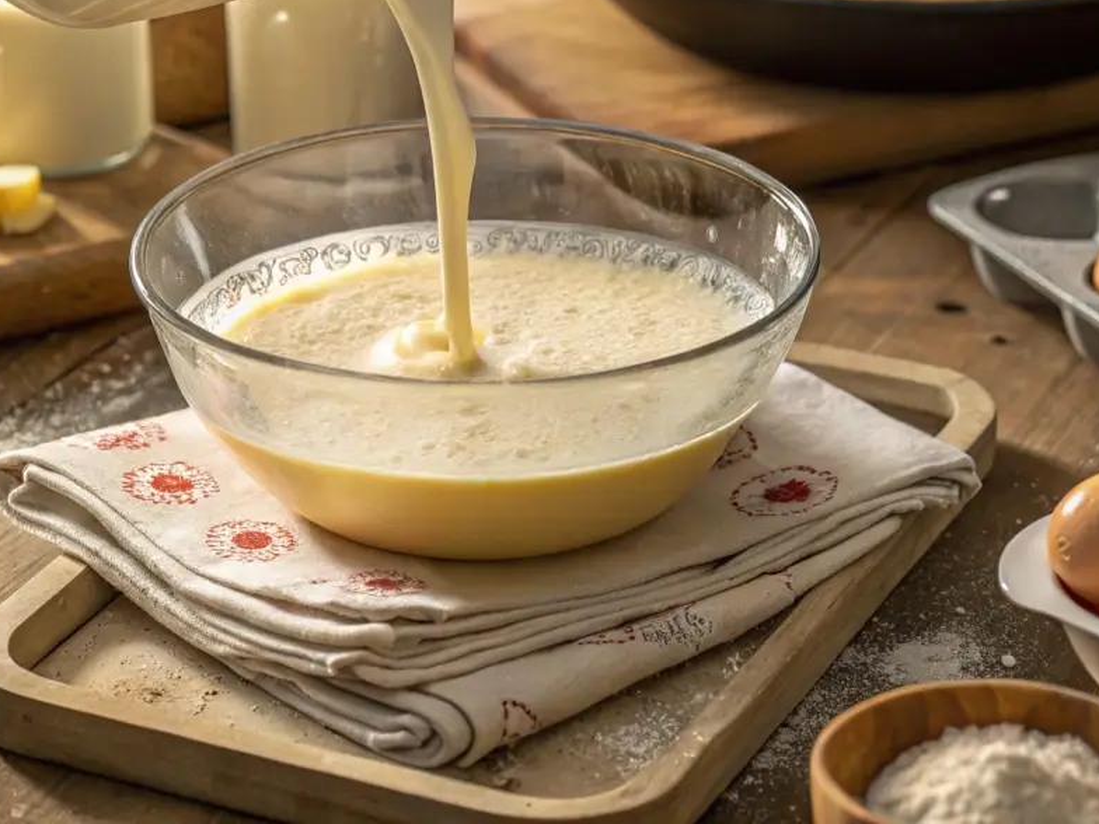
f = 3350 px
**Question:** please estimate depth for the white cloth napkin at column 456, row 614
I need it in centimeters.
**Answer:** 100.5 cm.

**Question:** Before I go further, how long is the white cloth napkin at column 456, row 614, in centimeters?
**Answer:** 29.3 cm.

